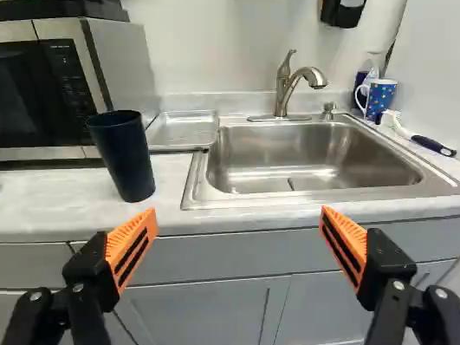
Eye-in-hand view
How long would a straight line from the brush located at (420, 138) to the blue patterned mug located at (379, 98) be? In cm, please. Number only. 21.3
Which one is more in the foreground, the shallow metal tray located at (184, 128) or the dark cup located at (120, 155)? dark cup
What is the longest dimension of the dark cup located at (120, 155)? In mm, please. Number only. 181
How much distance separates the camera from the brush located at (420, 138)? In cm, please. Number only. 61.8
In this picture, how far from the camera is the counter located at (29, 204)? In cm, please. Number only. 41.4
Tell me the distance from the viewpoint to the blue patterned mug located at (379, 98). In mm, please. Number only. 750
